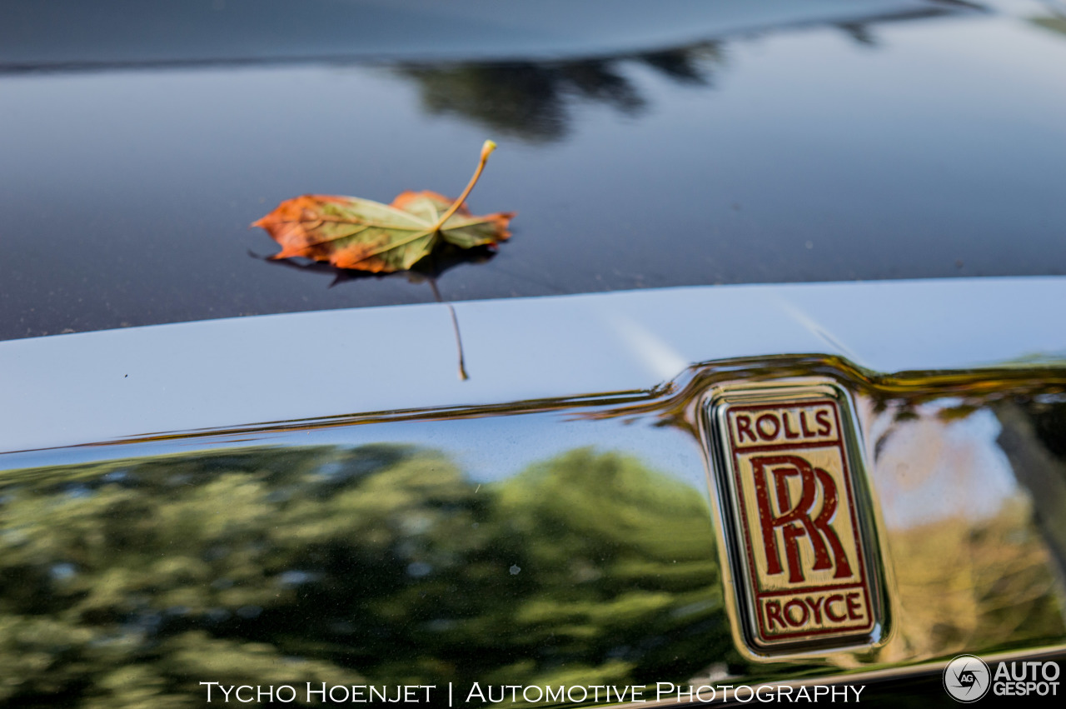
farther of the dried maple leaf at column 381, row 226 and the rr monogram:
The dried maple leaf.
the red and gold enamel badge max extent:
51 millimeters.
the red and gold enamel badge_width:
28 millimeters.
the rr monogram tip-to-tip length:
26 millimeters.
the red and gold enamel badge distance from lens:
222 millimeters.
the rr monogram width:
15 millimeters.
